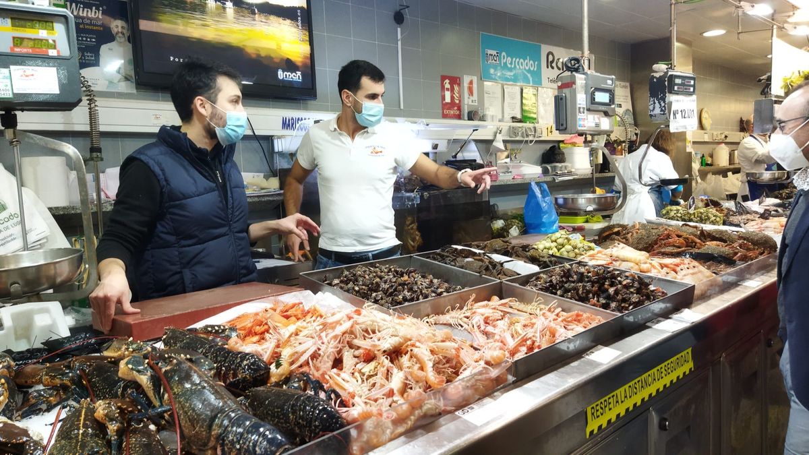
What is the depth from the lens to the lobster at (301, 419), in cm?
108.6
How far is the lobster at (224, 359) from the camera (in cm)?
130.9
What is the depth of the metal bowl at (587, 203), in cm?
294.9
